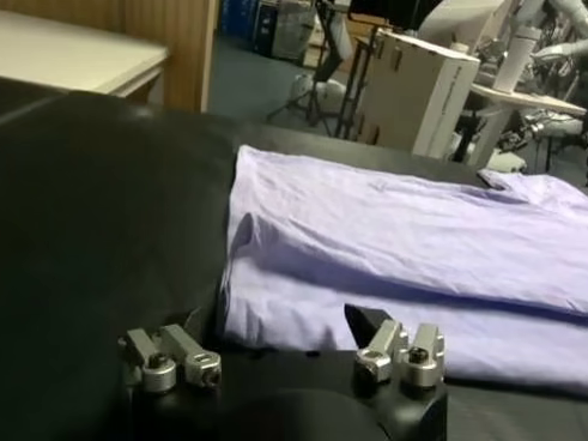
In terms of distance to the camera, between the spot at pixel (467, 245) and the spot at pixel (288, 265) the larger belongs to the spot at pixel (467, 245).
Out of the spot at pixel (396, 227) and the spot at pixel (340, 20), closest to the camera is the spot at pixel (396, 227).
The spot at pixel (288, 265) and the spot at pixel (230, 100) are 3.599 meters apart.
When the spot at pixel (270, 70) and the spot at pixel (230, 100) are compared by camera distance, the farther is the spot at pixel (270, 70).
The spot at pixel (547, 378) lies at roughly 0.255 meters from the camera.
Measured in 3D, the distance from the spot at pixel (467, 245) to the spot at pixel (547, 378) is 0.158 meters.
Measured point to point, the spot at pixel (340, 20) and the spot at pixel (270, 70) are 1.787 meters apart.
